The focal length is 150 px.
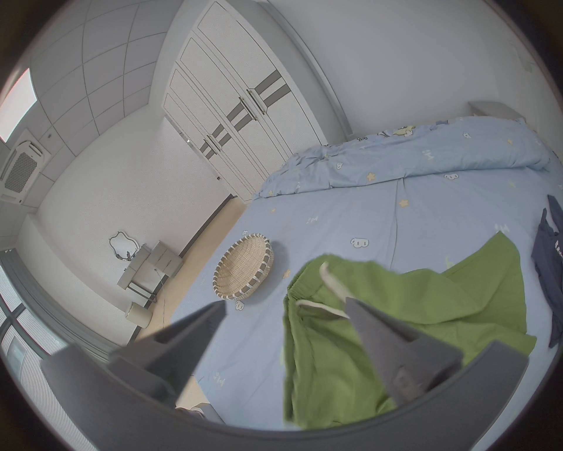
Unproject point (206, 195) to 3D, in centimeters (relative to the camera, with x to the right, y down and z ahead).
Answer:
(-164.7, -69.3, 314.5)

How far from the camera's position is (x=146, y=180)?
2222 millimetres

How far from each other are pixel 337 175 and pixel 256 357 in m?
0.732

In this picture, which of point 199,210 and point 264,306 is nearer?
point 264,306

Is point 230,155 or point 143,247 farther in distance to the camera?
point 143,247

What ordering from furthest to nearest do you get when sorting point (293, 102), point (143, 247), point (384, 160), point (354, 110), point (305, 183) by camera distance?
point (143, 247) > point (354, 110) > point (293, 102) > point (305, 183) > point (384, 160)

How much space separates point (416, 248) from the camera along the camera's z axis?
0.289 meters

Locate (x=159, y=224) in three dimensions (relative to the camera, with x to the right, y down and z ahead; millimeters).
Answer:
(-2326, -41, 2439)

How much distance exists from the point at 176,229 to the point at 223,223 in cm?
103.1

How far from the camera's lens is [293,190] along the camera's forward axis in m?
0.816

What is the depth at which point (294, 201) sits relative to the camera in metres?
0.765

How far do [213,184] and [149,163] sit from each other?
1.439 metres

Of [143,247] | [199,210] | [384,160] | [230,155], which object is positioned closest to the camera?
[384,160]

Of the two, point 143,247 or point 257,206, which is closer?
point 257,206

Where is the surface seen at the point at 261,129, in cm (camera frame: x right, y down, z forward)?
(-16.7, -83.5, 116.8)

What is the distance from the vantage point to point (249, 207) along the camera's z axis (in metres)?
1.054

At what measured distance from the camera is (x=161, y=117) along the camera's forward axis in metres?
2.248

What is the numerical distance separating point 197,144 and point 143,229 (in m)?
1.914

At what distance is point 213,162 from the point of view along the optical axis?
185.1cm

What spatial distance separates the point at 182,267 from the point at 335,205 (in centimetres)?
293.0

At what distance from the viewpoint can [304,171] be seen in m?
0.824

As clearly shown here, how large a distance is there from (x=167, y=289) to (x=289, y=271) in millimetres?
2870

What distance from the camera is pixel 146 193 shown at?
225.2cm
